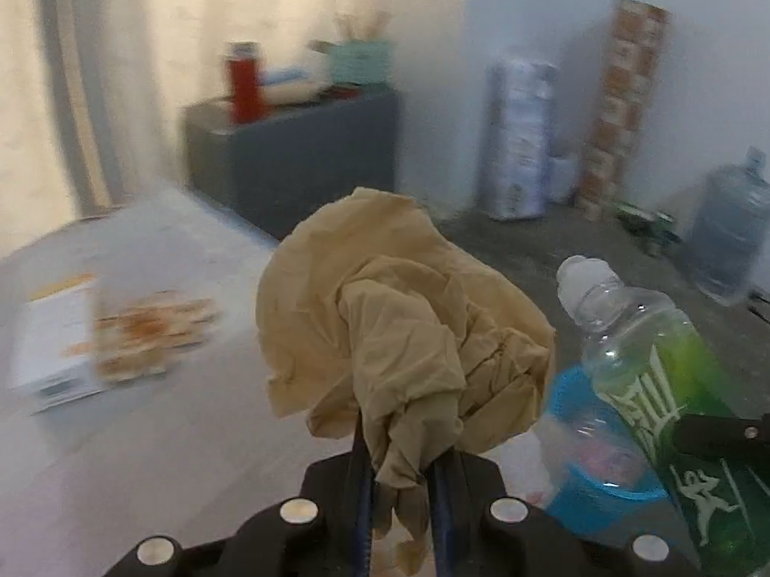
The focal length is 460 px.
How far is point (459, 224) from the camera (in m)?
1.420
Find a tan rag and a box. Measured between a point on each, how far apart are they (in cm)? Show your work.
Tan rag: pixel (375, 314), depth ≈ 10.7 cm
Box: pixel (54, 365), depth ≈ 25.8 cm
Offset in the image plane ≈ 23.6 cm
Depth offset = 25.8 − 10.7 = 15.1 cm
Straight-line distance = √(offset in the image plane² + depth offset²) = √(23.6² + 15.1²) = 28.0 cm
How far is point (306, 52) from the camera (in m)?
1.141
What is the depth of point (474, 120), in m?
1.324
